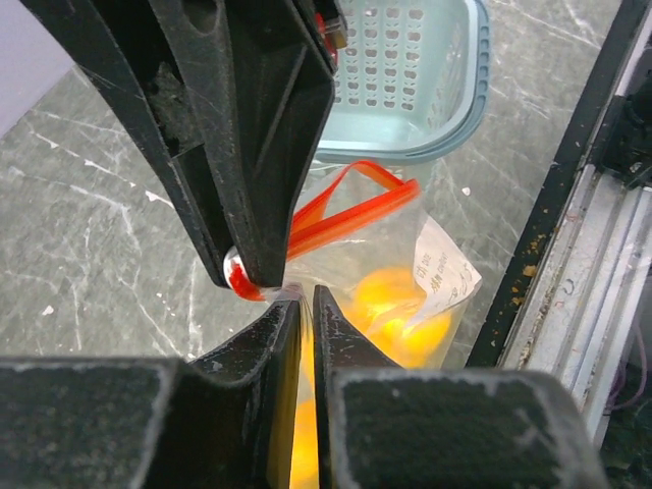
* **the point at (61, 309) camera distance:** 456 millimeters
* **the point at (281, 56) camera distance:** 127 millimeters
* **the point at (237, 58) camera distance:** 113 millimeters
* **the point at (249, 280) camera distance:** 128 millimeters
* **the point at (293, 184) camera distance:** 138 millimeters
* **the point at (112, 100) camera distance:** 109 millimeters
